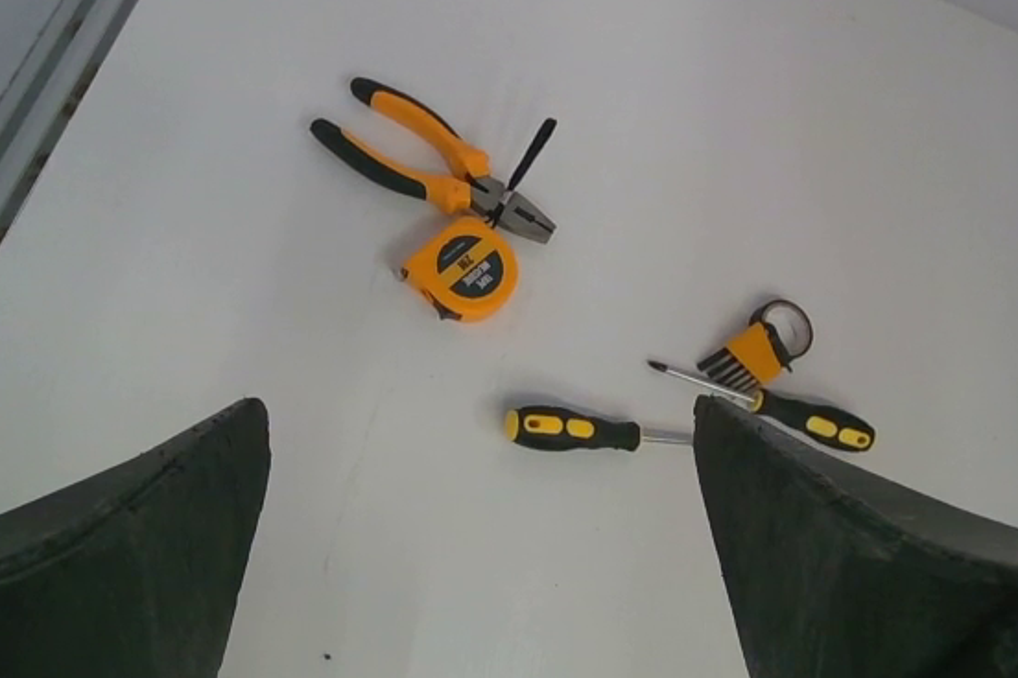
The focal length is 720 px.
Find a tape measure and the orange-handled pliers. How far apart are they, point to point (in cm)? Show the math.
Tape measure: pixel (467, 269), depth: about 42.9 cm
Orange-handled pliers: pixel (471, 188), depth: about 45.1 cm
Difference across the image: about 5.3 cm
Depth difference = 45.1 - 42.9 = 2.2 cm
Total distance = sqrt(difference across the image^2 + depth difference^2) = sqrt(5.3^2 + 2.2^2) = 5.7 cm
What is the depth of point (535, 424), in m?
0.406
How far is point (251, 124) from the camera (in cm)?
44.5
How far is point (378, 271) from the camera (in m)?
0.436
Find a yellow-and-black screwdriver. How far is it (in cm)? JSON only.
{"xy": [548, 428], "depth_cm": 40.6}
